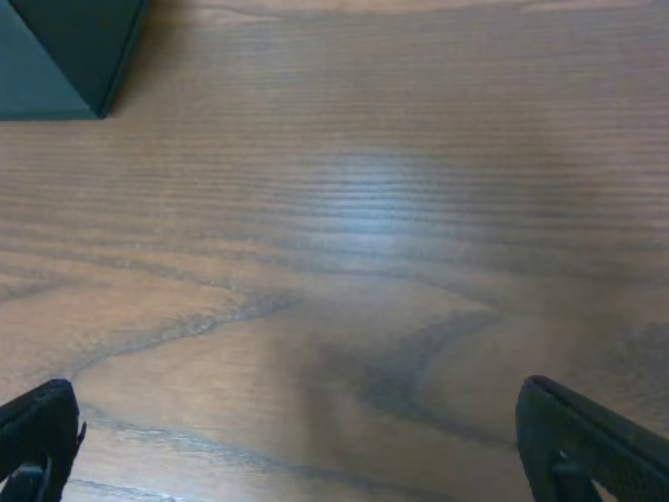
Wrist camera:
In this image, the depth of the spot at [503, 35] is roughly 0.26 m.
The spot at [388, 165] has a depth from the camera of 0.22 m.
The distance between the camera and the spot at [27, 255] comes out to 0.21 m.
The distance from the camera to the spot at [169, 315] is 0.19 m.
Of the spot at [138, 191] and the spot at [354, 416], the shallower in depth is the spot at [354, 416].
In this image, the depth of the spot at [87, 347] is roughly 0.18 m.
